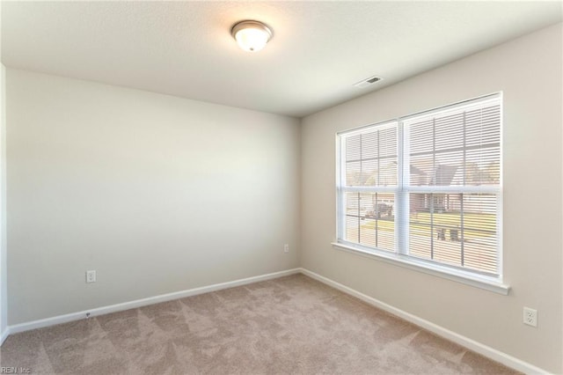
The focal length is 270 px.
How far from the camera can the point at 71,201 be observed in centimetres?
277

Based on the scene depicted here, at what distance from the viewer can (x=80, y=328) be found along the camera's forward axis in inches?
103

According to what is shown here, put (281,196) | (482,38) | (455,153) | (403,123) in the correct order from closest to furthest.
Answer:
(482,38) → (455,153) → (403,123) → (281,196)

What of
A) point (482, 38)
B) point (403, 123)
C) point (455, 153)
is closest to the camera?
point (482, 38)

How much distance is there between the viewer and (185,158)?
3.39 metres

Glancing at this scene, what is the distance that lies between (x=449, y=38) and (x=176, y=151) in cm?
294

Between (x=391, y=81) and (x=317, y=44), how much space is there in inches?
44.3

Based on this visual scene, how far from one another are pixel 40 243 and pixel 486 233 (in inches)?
160

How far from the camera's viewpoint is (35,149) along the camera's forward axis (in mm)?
2619

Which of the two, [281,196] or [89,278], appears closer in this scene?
[89,278]

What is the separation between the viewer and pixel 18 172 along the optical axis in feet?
8.37

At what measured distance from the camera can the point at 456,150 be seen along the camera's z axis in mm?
2430

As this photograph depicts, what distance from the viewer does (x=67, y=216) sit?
275cm

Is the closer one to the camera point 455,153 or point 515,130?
point 515,130

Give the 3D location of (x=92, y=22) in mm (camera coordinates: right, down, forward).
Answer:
(-1284, -1122, 1842)

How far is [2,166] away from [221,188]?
210 centimetres

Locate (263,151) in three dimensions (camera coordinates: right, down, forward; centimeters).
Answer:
(-27, -53, 401)

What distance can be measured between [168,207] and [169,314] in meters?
1.20

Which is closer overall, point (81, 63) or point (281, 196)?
point (81, 63)

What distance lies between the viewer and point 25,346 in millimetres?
2305

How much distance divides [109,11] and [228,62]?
937mm

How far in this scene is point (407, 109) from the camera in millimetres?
2773

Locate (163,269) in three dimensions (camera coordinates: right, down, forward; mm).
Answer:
(-1421, 988, 3250)
